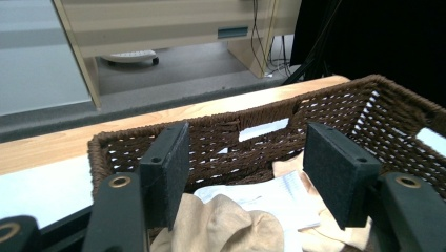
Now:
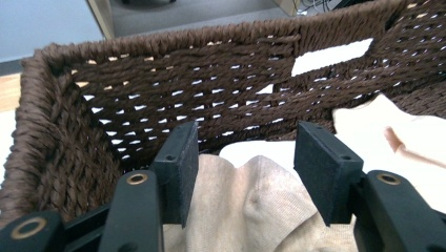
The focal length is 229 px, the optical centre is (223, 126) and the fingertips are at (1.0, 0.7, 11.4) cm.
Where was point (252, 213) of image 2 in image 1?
[212, 227]
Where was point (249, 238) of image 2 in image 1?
[209, 242]
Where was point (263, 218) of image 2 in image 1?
[217, 229]
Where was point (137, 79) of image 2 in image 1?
[144, 148]
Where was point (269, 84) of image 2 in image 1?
[225, 147]
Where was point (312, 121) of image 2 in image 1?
[259, 170]
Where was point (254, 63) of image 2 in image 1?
[213, 136]
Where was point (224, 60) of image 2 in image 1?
[195, 135]
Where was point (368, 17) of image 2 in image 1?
[279, 108]
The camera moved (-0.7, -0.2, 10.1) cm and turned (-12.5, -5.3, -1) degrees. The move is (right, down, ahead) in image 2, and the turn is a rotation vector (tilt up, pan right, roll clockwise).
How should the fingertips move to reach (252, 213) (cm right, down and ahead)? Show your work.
Match in image 1: (212, 227)
Lens distortion: small
With the camera's turn undone = (212, 227) rotated by (12.5, 5.3, 1) degrees = (232, 172)
Parallax in y = 172 - 213 = -41 px
Pixels from centre = 172 - 126 = 46 px
Depth = (focal length * move down - pixels from centre * move ahead) / parallax = (229 * (-0.2) - 46 * 10.1) / (-41) = (-45.8 - 464.6) / (-41) = -510.4 / (-41) = 12.4 cm
Right of the camera = (x - centre x) * depth / focal length = (252 - 223) * 12.4 / 229 = 1.6 cm
Down from the camera = (y - centre y) * depth / focal length = (213 - 126) * 12.4 / 229 = 4.7 cm
Offset = (right, down, depth) - fingertips = (1.6, 4.7, 12.4) - (1.0, 0.7, 11.4) = (0.6, 4.0, 1.0) cm
Between the fingers? no
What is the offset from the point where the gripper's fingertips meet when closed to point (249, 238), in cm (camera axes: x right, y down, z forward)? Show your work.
Match in image 1: (209, 242)
Lens distortion: small
With the camera's turn undone = (209, 242) rotated by (12.5, 5.3, 1) degrees = (229, 184)
Parallax in y = 184 - 238 = -54 px
Pixels from centre = 184 - 126 = 58 px
Depth = (focal length * move down - pixels from centre * move ahead) / parallax = (229 * (-0.2) - 58 * 10.1) / (-54) = (-45.8 - 585.8) / (-54) = -631.6 / (-54) = 11.7 cm
Right of the camera = (x - centre x) * depth / focal length = (249 - 223) * 11.7 / 229 = 1.3 cm
Down from the camera = (y - centre y) * depth / focal length = (238 - 126) * 11.7 / 229 = 5.7 cm
Offset = (right, down, depth) - fingertips = (1.3, 5.7, 11.7) - (1.0, 0.7, 11.4) = (0.3, 5.0, 0.3) cm
Between the fingers? no
